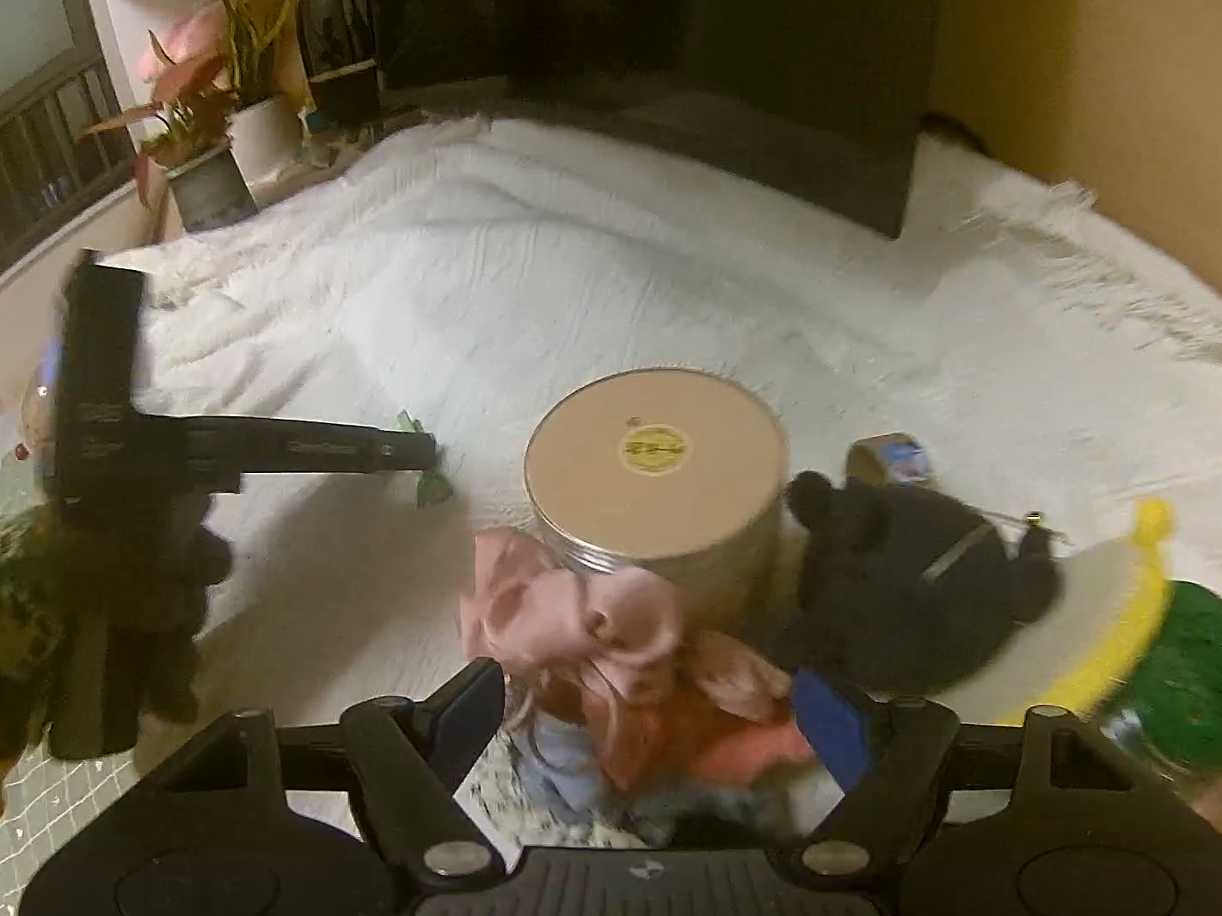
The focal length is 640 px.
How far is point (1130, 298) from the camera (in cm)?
24.7
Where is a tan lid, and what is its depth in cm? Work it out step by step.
Location: (656, 454)
Endpoints: (525, 477), (785, 451)
Span in pixels = √((785 - 525)² + (477 - 451)²) = 261 px
True span ≈ 7.3 cm
Depth = focal length × true span / span in pixels = 640 × 7.3 / 261 = 17.9 cm
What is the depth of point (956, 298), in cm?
29.8
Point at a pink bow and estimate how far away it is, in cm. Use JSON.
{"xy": [580, 625], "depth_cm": 15.7}
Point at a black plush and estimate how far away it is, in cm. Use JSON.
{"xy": [905, 593], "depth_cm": 17.7}
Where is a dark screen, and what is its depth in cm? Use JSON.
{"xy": [640, 50], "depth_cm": 33.3}
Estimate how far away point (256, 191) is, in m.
0.637
